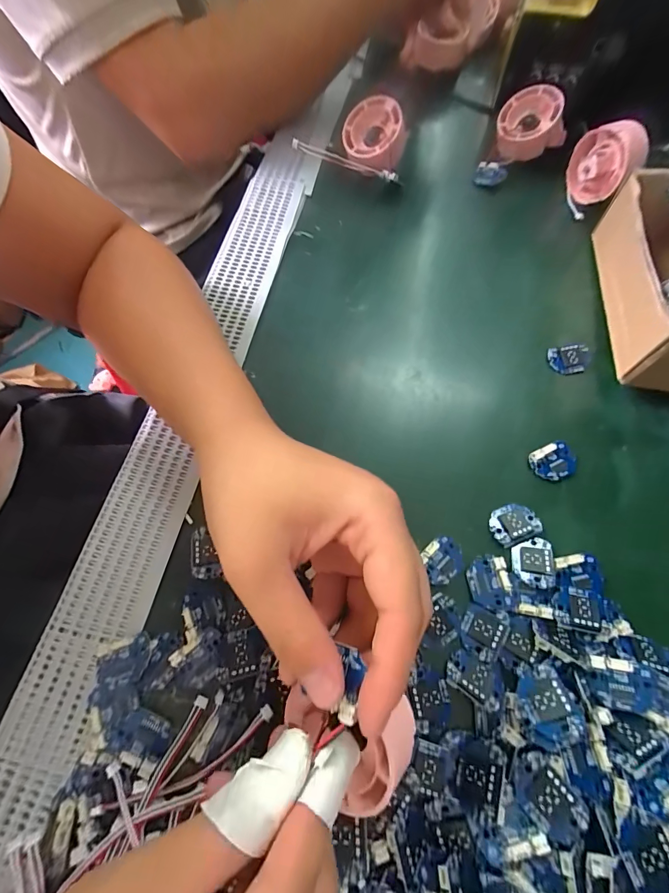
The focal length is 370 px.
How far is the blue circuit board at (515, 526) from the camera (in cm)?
22.7
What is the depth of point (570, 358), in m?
0.272
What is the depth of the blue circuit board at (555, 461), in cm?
24.2
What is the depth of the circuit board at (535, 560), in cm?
21.5
